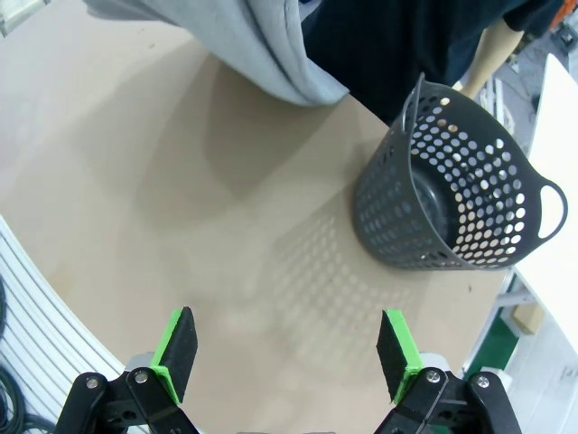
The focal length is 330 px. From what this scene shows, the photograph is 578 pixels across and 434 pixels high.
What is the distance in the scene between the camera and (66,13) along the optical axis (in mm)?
496

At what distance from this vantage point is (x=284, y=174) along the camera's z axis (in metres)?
0.508

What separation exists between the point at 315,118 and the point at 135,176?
1.036 feet

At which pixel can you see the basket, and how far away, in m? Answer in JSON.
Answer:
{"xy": [452, 200], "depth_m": 0.533}

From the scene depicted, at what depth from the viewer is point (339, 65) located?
1.894 ft

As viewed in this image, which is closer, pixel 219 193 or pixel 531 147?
pixel 219 193

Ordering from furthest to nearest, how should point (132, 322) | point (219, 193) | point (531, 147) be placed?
point (531, 147)
point (219, 193)
point (132, 322)

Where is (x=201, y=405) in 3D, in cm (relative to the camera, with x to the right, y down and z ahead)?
(-12.2, 24.9, 39.6)

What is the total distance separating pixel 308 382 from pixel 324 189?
0.978 feet

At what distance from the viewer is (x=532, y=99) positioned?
207.2 cm

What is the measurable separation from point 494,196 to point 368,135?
247mm

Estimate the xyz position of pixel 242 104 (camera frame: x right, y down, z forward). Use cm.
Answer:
(-8.0, -20.6, 52.3)

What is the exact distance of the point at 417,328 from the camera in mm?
495

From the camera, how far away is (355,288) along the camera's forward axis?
1.599 ft

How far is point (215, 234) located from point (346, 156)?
255 millimetres

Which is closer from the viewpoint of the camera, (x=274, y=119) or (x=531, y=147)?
(x=274, y=119)

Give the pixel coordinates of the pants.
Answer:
[245,37]

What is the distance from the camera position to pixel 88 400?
2.86 inches

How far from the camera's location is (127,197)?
1.454ft
